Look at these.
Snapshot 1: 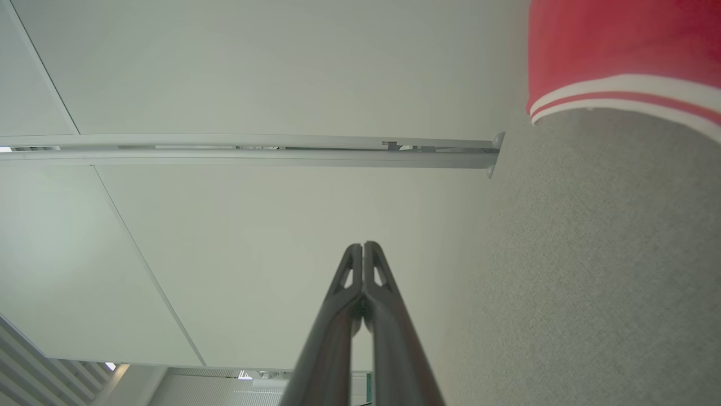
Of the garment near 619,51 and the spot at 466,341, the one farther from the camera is the spot at 466,341.
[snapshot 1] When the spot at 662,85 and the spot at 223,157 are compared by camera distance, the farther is the spot at 223,157.
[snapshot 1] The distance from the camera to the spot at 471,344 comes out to 41.9 cm.
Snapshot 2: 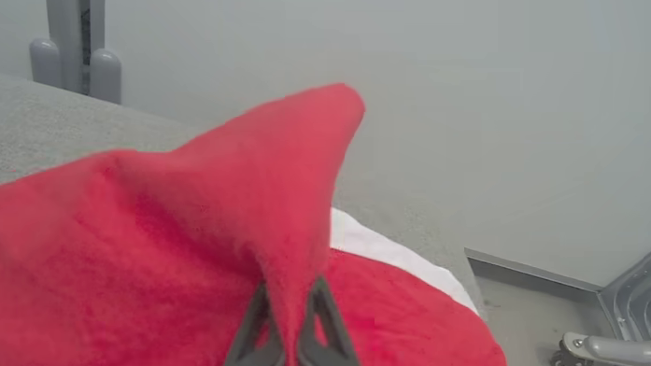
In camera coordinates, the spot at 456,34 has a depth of 59.8 cm.
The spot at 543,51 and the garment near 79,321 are 62.4 cm apart.
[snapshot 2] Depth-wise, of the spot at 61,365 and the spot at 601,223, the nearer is the spot at 61,365.
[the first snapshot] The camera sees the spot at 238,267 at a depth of 91.1 cm.
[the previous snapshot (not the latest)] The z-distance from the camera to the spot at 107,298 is 103.3 cm.
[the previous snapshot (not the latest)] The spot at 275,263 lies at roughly 89.4 cm from the camera.
